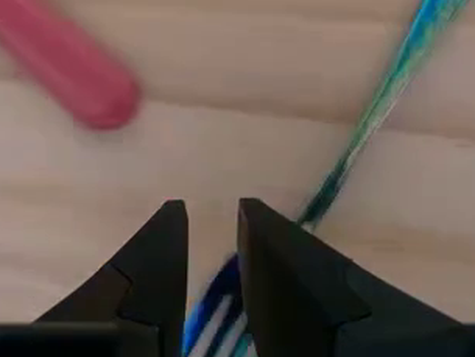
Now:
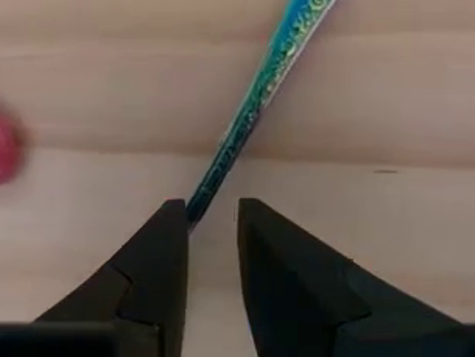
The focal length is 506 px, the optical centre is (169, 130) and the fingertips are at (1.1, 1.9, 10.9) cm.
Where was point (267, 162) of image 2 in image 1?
[387, 132]
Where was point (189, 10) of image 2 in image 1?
out of view
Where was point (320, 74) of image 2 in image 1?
[445, 59]
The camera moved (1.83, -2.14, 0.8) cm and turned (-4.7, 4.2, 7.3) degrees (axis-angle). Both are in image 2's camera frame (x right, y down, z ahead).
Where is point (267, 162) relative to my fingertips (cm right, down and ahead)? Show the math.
Match in image 1: (387, 132)
Lens distortion: small
Without the rotation = (387, 132) rotated by (4.7, -4.2, -7.3) degrees = (341, 66)
Parallax in y = 66 - 162 = -96 px
Pixels from centre = 66 - 130 = -64 px
Depth = (focal length * move down - pixels from centre * move ahead) / parallax = (506 * (-2.14) - (-64) * 0.8) / (-96) = (-1082.84 - (-51.2)) / (-96) = -1031.64 / (-96) = 10.7 cm
Right of the camera = (x - centre x) * depth / focal length = (267 - 169) * 10.7 / 506 = 2.1 cm
Down from the camera = (y - centre y) * depth / focal length = (162 - 130) * 10.7 / 506 = 0.7 cm
Offset = (right, down, depth) - fingertips = (2.1, 0.7, 10.7) - (1.1, 1.9, 10.9) = (1.0, -1.2, -0.2) cm
Between the fingers? maybe
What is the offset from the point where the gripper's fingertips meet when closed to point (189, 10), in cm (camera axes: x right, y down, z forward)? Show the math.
Match in image 1: out of view, so can't triangulate
Depth by eye ~ 11.7 cm
Right of the camera = (x - centre x) * depth / focal length = (189 - 169) * 11.7 / 506 = 0.5 cm
Down from the camera = (y - centre y) * depth / focal length = (10 - 130) * 11.7 / 506 = -2.8 cm
Offset = (right, down, depth) - fingertips = (0.5, -2.8, 11.7) - (1.1, 1.9, 10.9) = (-0.6, -4.7, 0.8) cm
Between the fingers? no
